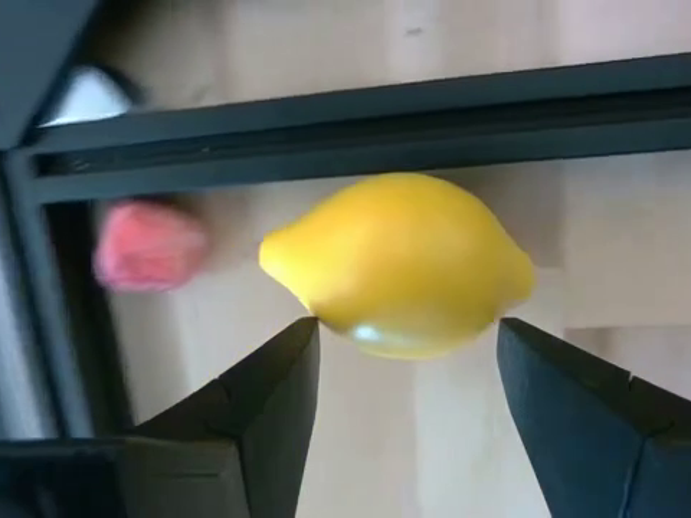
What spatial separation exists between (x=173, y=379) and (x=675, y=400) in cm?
14.4

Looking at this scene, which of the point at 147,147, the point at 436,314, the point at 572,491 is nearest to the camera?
the point at 572,491

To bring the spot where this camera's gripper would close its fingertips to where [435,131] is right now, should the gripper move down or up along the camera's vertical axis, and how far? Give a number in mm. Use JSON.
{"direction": "up", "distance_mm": 49}

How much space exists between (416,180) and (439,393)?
70mm

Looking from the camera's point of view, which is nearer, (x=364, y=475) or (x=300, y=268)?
(x=300, y=268)

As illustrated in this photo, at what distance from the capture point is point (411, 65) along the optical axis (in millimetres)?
123

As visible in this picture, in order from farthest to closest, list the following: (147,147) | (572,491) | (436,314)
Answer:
(147,147)
(436,314)
(572,491)

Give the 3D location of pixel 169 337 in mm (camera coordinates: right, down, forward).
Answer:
(-58, 26, 157)

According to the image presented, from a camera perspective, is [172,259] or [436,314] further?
[172,259]

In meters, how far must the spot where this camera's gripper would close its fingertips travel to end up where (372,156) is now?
0.045

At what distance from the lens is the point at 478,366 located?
0.446 feet

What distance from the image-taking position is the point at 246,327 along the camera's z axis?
15.0cm

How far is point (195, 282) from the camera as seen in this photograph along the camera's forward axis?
0.151m

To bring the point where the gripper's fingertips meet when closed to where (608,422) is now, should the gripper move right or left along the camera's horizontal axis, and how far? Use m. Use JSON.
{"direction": "right", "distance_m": 0.020}

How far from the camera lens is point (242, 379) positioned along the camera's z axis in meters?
0.074

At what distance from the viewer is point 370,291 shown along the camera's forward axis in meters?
0.100

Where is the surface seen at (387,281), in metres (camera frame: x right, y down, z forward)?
(0.009, 0.005, 0.099)

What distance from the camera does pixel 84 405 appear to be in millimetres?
148

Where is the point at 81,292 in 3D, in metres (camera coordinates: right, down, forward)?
(-0.080, 0.010, 0.146)

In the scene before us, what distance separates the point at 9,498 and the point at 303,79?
11.6cm

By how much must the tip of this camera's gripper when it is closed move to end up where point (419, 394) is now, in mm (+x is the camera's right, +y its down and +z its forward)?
(5, 23, 34)

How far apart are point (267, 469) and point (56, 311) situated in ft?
0.343

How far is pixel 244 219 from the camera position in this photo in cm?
14.3

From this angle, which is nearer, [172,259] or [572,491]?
[572,491]

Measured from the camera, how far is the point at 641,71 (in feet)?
0.308

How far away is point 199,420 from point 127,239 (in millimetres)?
81

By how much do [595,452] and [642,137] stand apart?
0.226ft
